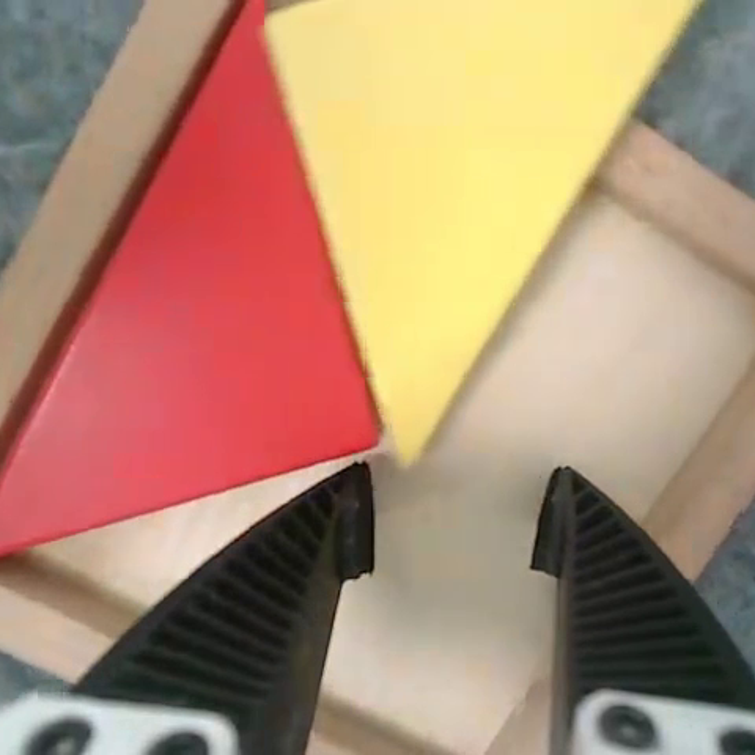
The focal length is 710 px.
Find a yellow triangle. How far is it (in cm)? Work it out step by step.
Position in the image: (455, 121)
Endpoints: (274, 59), (553, 231)
Size in the image = √((553 - 274)² + (231 - 59)²) = 328 px
Physical size ≈ 5.4 cm
Depth = focal length · physical size / size in the image = 710 · 5.4 / 328 = 11.7 cm
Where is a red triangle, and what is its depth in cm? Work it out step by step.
Position in the image: (206, 376)
Endpoints: (102, 277), (375, 420)
Size in the image = √((375 - 102)² + (420 - 277)²) = 308 px
Physical size ≈ 5.2 cm
Depth = focal length · physical size / size in the image = 710 · 5.2 / 308 = 12.0 cm
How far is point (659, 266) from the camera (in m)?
0.125
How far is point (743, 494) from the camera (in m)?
0.129
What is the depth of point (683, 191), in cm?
11.9
